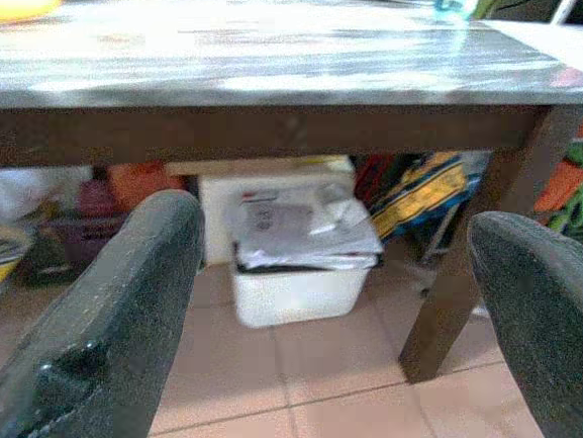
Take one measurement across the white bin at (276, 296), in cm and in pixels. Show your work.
Physical size ≈ 28.8 cm
Endpoints: (234, 295), (356, 300)
Apparent size = sqrt((356 - 234)^2 + (300 - 295)^2) = 122 px
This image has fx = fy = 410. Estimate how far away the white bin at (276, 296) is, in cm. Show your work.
Depth = focal length * physical size / apparent size = 410 * 28.8 / 122 = 96.8 cm
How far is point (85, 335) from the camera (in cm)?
5.7
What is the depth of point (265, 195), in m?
0.932
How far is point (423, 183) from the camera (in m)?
0.909
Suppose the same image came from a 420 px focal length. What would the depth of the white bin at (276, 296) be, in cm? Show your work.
Depth = focal length * physical size / apparent size = 420 * 28.8 / 122 = 99.1 cm
